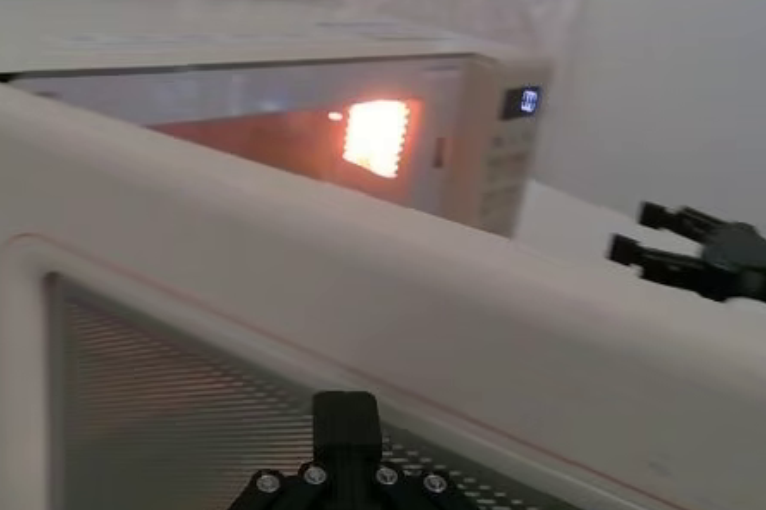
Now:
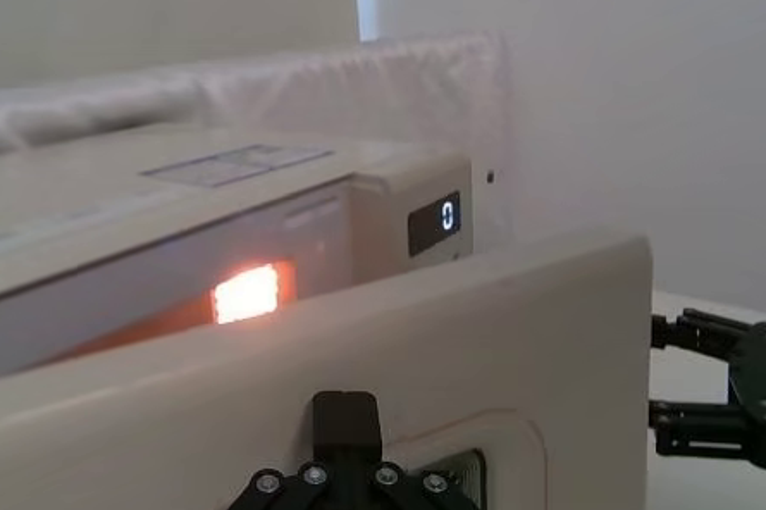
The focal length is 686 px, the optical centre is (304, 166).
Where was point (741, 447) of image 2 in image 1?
[693, 284]
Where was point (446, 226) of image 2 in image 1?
[528, 109]
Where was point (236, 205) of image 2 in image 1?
[400, 52]
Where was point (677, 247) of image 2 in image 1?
[691, 203]
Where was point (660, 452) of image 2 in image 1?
[641, 277]
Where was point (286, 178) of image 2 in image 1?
[426, 45]
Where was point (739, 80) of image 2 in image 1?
out of view
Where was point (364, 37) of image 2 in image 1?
out of view
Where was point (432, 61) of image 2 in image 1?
out of view
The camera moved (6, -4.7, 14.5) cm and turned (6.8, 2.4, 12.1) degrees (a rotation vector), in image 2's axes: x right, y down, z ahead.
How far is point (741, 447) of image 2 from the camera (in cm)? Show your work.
Same point in image 1: (693, 284)
Lens distortion: small
With the camera's turn undone = (693, 284) rotated by (-6.8, -2.4, -12.1) degrees = (688, 283)
Disparity in y = 283 - 447 = -164 px
Pixels from centre = 283 - 166 = 117 px
Depth = (focal length * move down - pixels from centre * move ahead) / disparity = (686 * (-4.7) - 117 * 14.5) / (-164) = (-3224.2 - 1696.5) / (-164) = -4920.7 / (-164) = 30.0 cm
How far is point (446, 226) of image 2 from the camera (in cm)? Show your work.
Same point in image 1: (528, 109)
Lens distortion: small
With the camera's turn undone = (528, 109) rotated by (-6.8, -2.4, -12.1) degrees = (487, 148)
Disparity in y = 148 - 226 = -78 px
Pixels from centre = 148 - 166 = -18 px
Depth = (focal length * move down - pixels from centre * move ahead) / disparity = (686 * (-4.7) - (-18) * 14.5) / (-78) = (-3224.2 - (-261)) / (-78) = -2963.2 / (-78) = 38.0 cm
